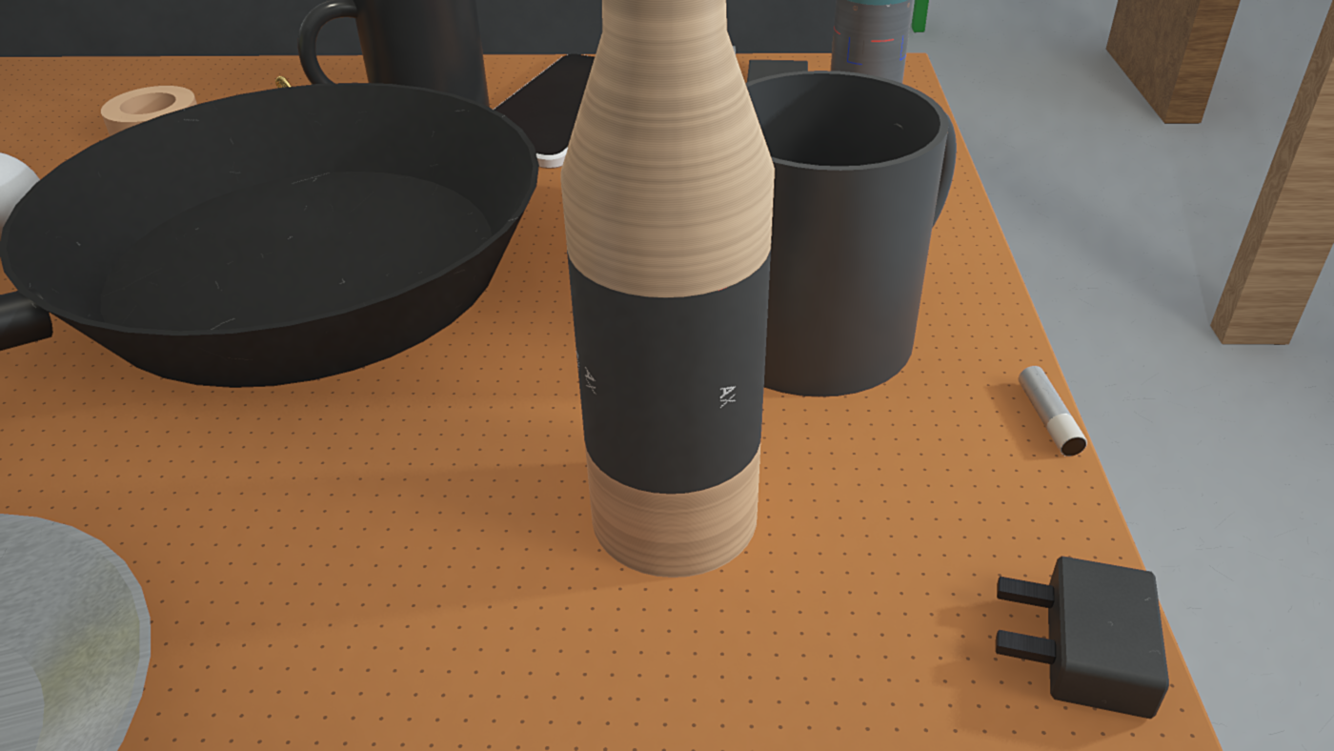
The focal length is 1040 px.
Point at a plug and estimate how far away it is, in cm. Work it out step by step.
Pixel: (1095, 636)
Edge pixels: (1071, 703), (1095, 562)
Apparent span = sqrt((1095 - 1071)**2 + (703 - 562)**2) = 143 px
Real span ~ 4.6 cm
Depth = focal length * real span / apparent span = 1040 * 4.6 / 143 = 33.5 cm
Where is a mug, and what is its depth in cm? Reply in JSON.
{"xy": [407, 44], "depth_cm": 59.2}
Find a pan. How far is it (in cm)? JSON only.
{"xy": [271, 232], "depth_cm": 53.3}
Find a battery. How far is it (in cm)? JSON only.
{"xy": [1052, 412], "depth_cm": 40.3}
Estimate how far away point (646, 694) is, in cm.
31.7
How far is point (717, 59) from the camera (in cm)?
26.0
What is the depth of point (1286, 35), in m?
2.725
